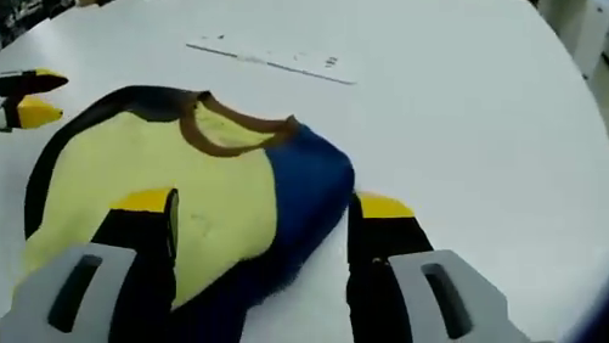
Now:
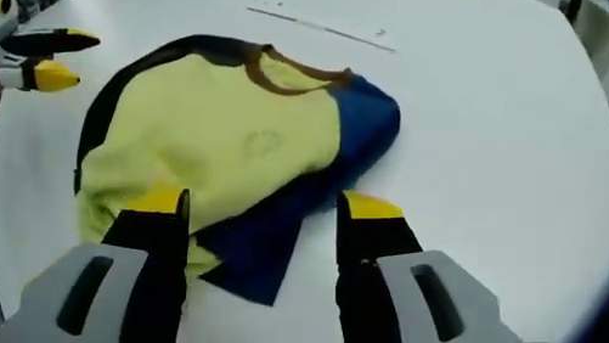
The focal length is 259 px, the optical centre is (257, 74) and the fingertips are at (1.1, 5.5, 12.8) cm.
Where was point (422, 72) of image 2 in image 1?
[381, 104]
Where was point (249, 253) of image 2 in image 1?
[199, 342]
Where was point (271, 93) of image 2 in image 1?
[206, 154]
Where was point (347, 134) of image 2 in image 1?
[286, 208]
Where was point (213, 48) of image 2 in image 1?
[146, 101]
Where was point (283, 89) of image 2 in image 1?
[220, 148]
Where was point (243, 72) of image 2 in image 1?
[178, 129]
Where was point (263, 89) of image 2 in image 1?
[197, 150]
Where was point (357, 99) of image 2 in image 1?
[304, 158]
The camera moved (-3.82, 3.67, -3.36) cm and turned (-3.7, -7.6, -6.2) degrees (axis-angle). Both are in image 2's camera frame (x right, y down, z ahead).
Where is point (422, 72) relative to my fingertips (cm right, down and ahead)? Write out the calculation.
Match in image 1: (381, 104)
Lens distortion: too large to triangulate
Estimated depth ≈ 27.1 cm
Right of the camera ≈ 20.2 cm
Down from the camera ≈ -0.2 cm
From the fingertips = (right, down, depth) − fingertips = (20.2, -0.2, 27.1) − (1.1, 5.5, 12.8) = (19.1, -5.7, 14.3) cm
Would the fingertips close on that exact spot? no
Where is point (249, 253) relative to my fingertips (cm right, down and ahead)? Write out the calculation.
Match in image 1: (199, 342)
Lens distortion: too large to triangulate
Estimated depth ≈ 13.7 cm
Right of the camera ≈ -0.5 cm
Down from the camera ≈ 11.5 cm
From the fingertips = (right, down, depth) − fingertips = (-0.5, 11.5, 13.7) − (1.1, 5.5, 12.8) = (-1.6, 6.0, 0.9) cm
Would the fingertips close on that exact spot? no
